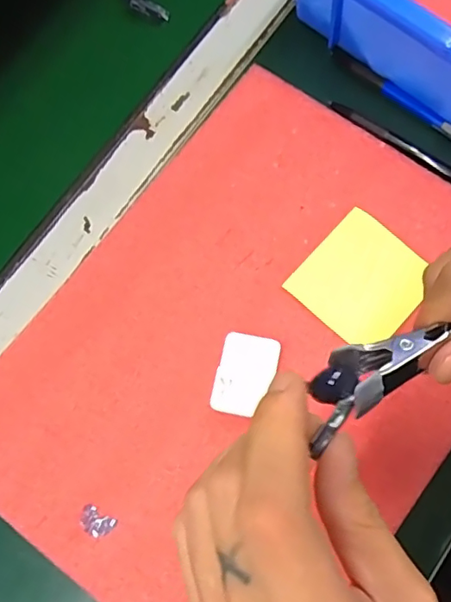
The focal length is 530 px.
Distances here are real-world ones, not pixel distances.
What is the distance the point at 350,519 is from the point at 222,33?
377 millimetres

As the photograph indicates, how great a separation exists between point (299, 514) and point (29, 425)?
0.26m

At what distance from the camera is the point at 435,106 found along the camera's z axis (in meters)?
0.38

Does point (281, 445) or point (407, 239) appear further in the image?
point (407, 239)

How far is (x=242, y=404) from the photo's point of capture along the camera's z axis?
0.32 m

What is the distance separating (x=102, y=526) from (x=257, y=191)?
240 millimetres

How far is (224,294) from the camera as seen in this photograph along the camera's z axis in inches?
14.10

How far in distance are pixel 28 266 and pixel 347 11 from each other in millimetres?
277

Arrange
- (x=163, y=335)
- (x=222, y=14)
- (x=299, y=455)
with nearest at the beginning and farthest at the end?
(x=299, y=455) → (x=163, y=335) → (x=222, y=14)

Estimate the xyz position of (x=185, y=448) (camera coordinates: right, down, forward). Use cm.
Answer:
(-2.5, 9.3, 33.1)

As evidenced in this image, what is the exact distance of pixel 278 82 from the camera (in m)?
0.40

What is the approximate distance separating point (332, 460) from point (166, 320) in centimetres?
19.6

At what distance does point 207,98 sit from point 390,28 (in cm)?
14.1

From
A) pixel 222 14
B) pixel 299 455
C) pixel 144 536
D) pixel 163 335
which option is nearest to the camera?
pixel 299 455

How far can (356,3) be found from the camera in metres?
0.34

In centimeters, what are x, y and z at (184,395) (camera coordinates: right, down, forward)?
(-2.6, 6.1, 34.1)

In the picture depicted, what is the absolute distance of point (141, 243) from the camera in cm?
37.4

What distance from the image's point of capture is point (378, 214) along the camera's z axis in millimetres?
359

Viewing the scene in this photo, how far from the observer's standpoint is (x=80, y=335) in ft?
1.18

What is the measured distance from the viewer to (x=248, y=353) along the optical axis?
328mm

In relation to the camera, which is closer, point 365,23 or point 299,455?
point 299,455

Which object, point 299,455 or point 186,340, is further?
point 186,340

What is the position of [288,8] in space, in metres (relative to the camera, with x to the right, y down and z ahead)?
(0.049, -0.222, 0.419)
